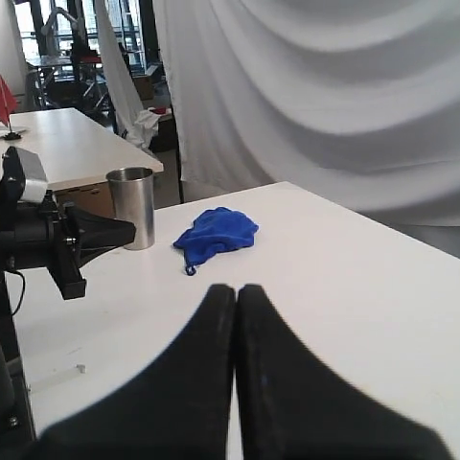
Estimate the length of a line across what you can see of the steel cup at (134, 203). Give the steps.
Real size ≈ 15.6 cm
Edges: (128, 168), (142, 249)
Apparent size = √((142 − 128)² + (249 − 168)²) = 82 px
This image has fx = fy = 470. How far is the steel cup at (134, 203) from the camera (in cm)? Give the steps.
Depth = focal length × real size ÷ apparent size = 470 × 15.6 ÷ 82 = 89.4 cm
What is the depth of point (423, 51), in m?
1.322
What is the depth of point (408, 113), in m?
1.415
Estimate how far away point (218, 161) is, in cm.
236.9
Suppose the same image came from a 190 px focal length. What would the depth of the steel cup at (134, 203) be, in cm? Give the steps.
Depth = focal length × real size ÷ apparent size = 190 × 15.6 ÷ 82 = 36.1 cm
